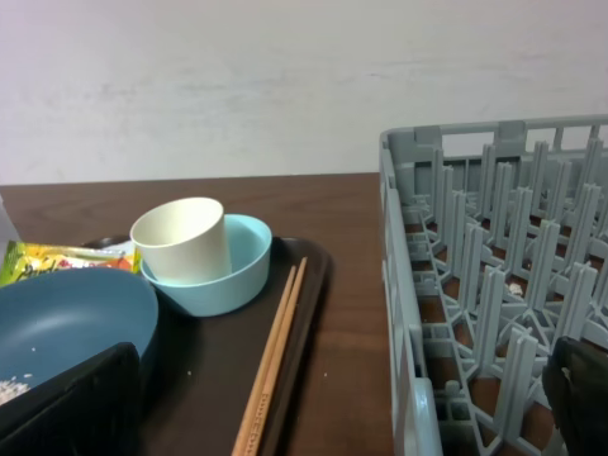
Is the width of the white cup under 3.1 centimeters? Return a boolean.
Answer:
False
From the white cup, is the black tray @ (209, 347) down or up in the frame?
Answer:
Down
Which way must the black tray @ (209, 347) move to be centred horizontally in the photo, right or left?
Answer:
Right
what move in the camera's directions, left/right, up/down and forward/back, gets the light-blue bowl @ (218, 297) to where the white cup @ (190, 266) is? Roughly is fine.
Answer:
Left by 2 centimeters, up by 3 centimeters, back by 2 centimeters
